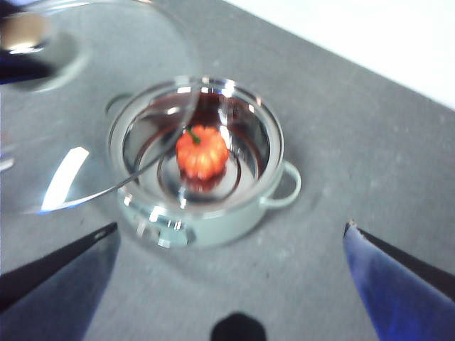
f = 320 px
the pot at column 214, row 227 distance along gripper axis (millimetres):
236
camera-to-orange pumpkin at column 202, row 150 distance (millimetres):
453
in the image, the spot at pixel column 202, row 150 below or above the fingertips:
above
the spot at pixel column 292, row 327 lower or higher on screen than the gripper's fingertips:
lower
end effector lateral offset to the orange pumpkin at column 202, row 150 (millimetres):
left by 42
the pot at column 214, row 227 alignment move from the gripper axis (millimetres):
left by 23 / down by 143
